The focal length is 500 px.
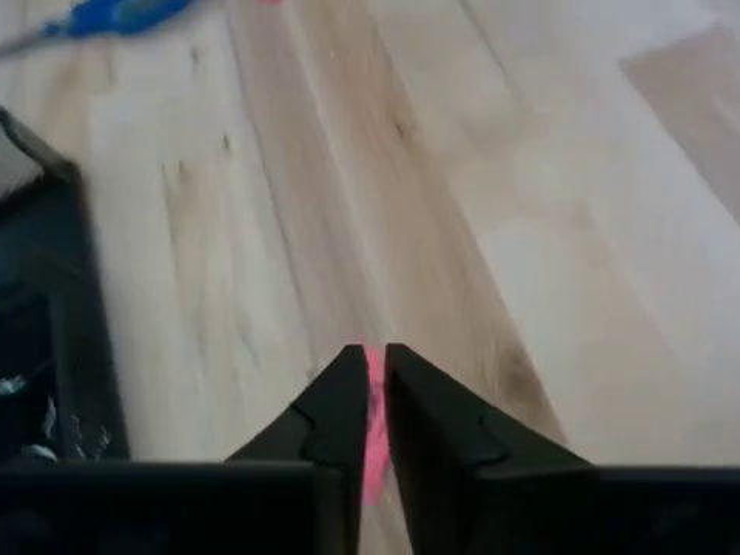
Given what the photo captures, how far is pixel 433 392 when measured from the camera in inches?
3.17

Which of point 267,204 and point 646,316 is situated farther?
point 267,204

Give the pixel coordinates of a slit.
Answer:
[375,363]

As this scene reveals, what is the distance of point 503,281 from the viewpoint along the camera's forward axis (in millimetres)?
198

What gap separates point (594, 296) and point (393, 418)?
0.127m

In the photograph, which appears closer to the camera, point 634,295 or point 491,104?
point 634,295

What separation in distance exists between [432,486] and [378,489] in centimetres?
11.3

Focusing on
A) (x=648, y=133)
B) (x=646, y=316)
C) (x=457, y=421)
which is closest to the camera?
(x=457, y=421)

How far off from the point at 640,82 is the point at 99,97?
11.45 inches

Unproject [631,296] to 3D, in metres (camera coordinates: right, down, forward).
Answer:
(0.094, 0.007, 0.187)

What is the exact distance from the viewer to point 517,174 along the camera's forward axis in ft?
0.711

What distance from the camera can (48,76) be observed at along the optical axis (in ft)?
1.025

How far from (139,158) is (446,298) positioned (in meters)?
0.184

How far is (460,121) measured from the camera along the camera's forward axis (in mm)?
234

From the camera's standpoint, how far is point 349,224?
22.2cm

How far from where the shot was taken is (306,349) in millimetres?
201

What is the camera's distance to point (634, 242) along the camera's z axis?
19.5 centimetres

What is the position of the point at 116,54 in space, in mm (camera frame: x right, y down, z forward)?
(-163, -143, 307)
